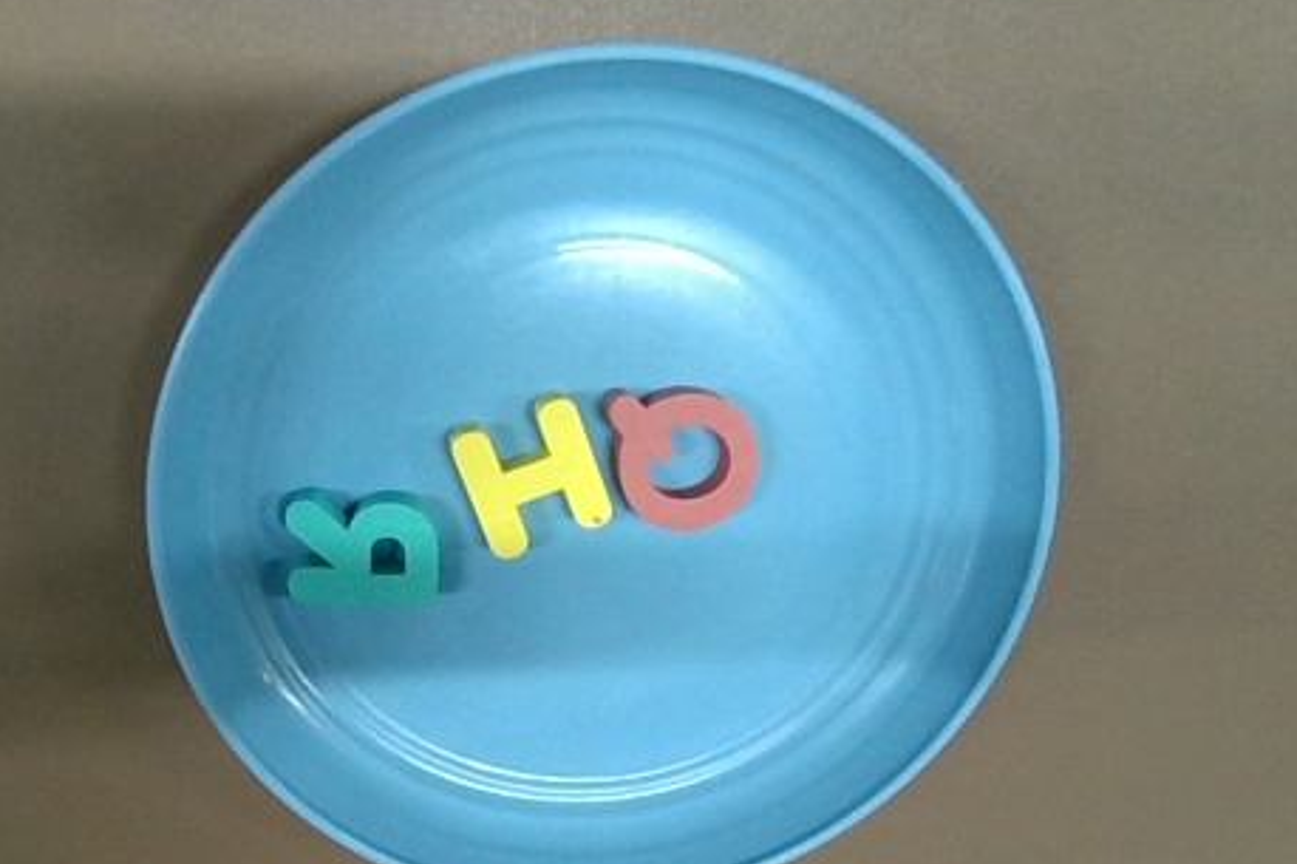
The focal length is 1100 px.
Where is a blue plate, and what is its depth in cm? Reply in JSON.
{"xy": [876, 701], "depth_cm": 27.0}
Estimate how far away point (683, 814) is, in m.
0.276
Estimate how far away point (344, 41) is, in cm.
22.2
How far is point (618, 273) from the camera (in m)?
0.239
